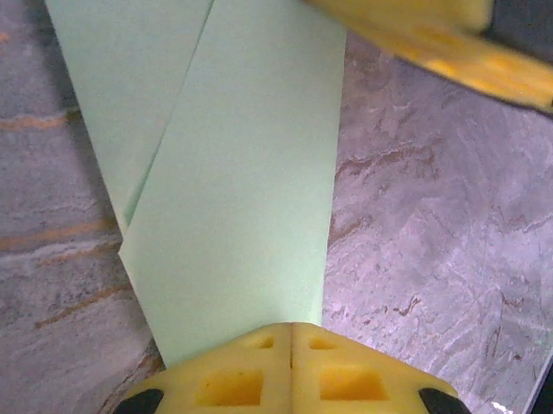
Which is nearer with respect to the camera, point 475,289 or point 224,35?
point 224,35

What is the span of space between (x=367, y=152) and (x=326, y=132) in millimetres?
18

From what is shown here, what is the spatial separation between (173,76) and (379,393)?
0.06 meters

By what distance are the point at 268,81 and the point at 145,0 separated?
0.03 m

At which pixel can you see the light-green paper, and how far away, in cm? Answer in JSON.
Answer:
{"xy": [236, 203], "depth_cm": 8.2}

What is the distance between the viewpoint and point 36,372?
0.06m

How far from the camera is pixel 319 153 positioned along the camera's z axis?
3.79 inches

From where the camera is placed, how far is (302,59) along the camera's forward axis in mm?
88

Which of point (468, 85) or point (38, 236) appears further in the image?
point (468, 85)

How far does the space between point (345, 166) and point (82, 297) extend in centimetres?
6.7

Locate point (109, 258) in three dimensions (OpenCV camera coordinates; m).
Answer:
(-0.027, 0.008, 0.067)

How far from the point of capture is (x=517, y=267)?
205mm

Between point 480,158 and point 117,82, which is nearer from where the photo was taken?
point 117,82

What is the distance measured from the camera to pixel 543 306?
0.25 metres

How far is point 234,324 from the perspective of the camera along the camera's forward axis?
3.37 inches

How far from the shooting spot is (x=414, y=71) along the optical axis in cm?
12.0

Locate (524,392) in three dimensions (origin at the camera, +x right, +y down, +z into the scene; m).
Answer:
(0.146, 0.109, 0.240)

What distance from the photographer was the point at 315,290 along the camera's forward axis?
102mm
